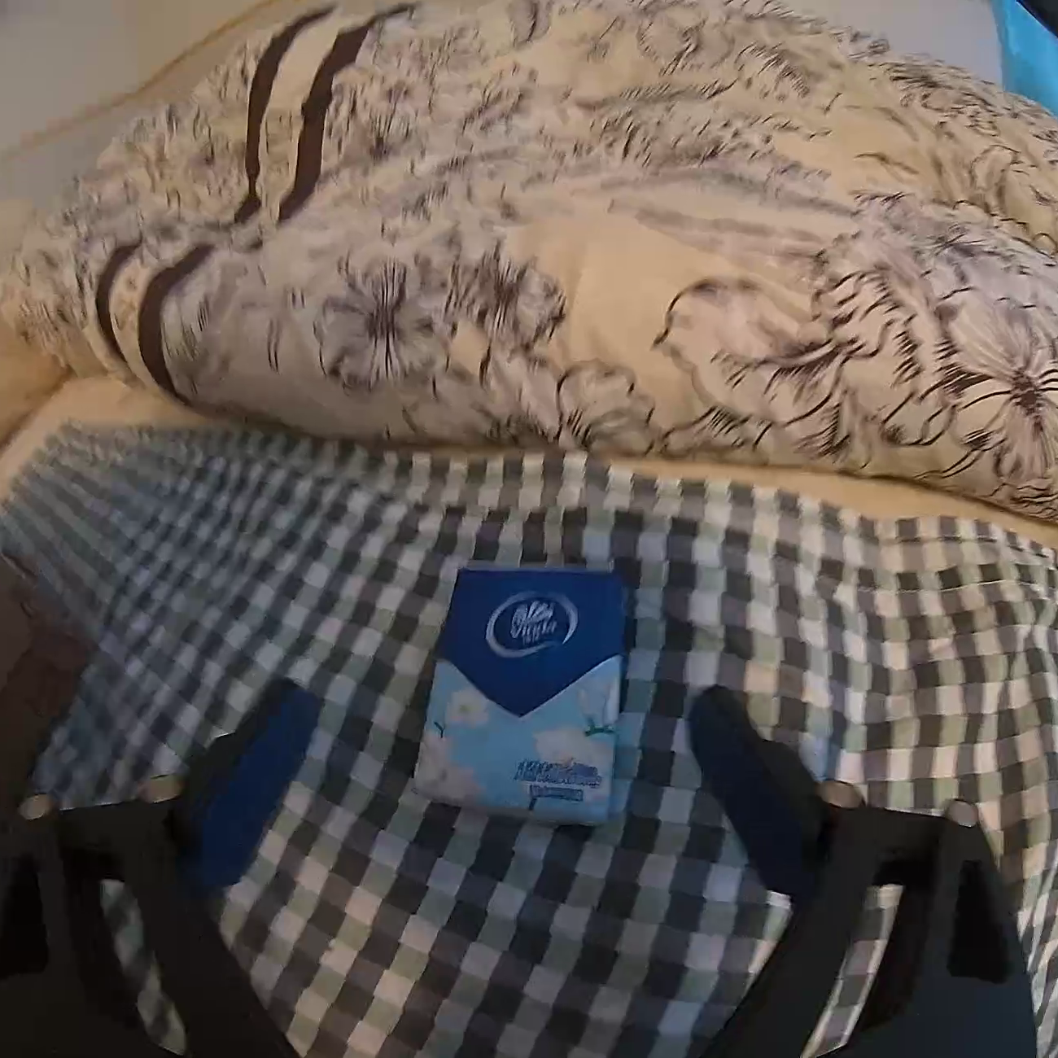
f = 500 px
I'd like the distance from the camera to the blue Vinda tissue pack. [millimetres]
~126 mm
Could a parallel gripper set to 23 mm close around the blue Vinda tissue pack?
no
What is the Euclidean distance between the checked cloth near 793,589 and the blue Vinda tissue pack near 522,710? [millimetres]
~94 mm
